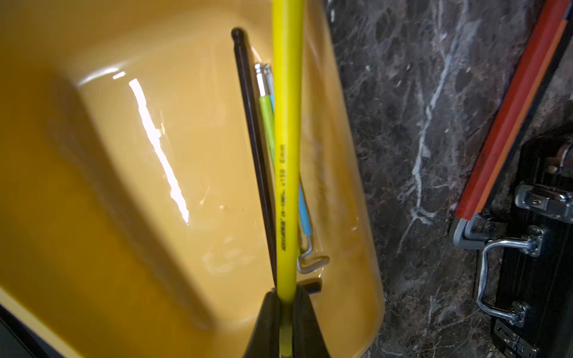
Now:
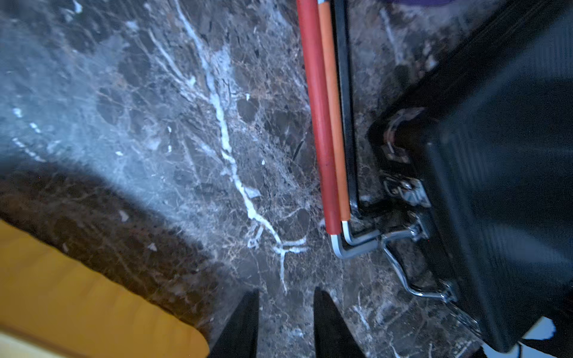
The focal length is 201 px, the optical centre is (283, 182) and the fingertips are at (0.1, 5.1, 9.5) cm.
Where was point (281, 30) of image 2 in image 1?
[517, 28]
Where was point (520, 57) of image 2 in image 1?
out of view
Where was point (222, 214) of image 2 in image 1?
[398, 159]
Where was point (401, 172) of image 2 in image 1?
[559, 186]
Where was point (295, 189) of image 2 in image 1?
[452, 166]
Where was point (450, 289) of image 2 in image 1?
[523, 313]
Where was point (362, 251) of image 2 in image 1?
[467, 247]
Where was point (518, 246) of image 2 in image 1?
out of view
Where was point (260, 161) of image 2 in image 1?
[445, 129]
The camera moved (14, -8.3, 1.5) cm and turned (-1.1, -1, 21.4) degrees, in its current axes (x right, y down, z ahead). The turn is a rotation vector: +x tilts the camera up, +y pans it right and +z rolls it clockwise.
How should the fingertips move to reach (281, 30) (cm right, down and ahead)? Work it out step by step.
Same point in image 1: (517, 28)
Lens distortion: small
With the camera's turn undone = (517, 28) rotated by (1.1, 1, -21.4) degrees = (454, -60)
Disparity in x = 454 - 281 = 173 px
Pixels from centre = 454 - 283 = 171 px
Depth = (focal length × move right - pixels from centre × move ahead) / disparity = (201 × 14 - 171 × 1.5) / 173 = (2814 - 256.5) / 173 = 2557.5 / 173 = 14.8 cm
Right of the camera ≈ -0.2 cm
Down from the camera ≈ -10.4 cm
Offset = (right, down, depth) - fingertips = (-0.2, -10.4, 14.8) - (0.1, 5.1, 9.5) = (-0.3, -15.5, 5.3) cm
Would the fingertips close on that exact spot? no
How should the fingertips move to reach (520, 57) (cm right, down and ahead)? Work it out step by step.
Same point in image 1: out of view, so can't triangulate
Depth by eye ≈ 13.1 cm
Right of the camera ≈ 15.4 cm
Down from the camera ≈ -7.6 cm
Offset = (right, down, depth) - fingertips = (15.4, -7.6, 13.1) - (0.1, 5.1, 9.5) = (15.3, -12.7, 3.6) cm
Would the fingertips close on that exact spot? no
